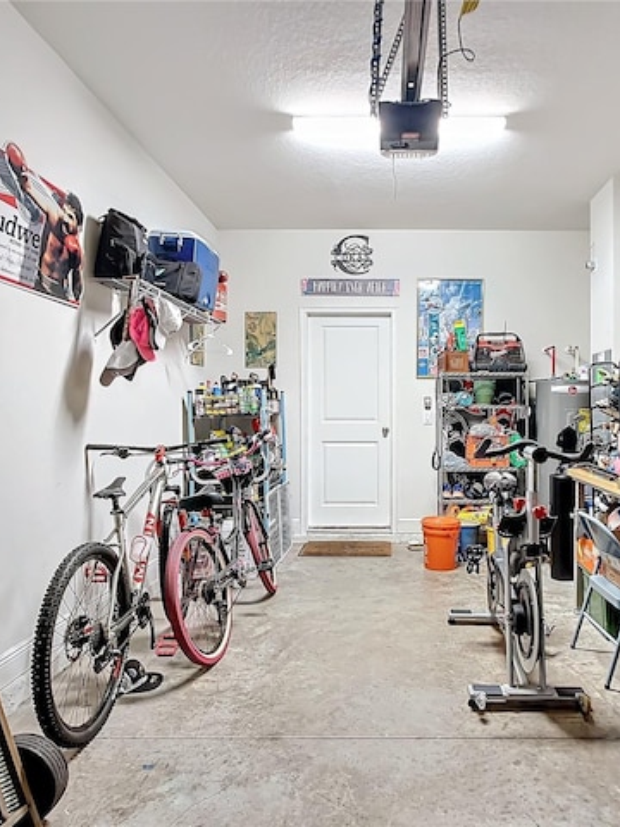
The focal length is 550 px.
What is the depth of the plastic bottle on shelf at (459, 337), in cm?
499.6
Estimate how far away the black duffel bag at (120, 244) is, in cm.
284.8
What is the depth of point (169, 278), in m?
3.404
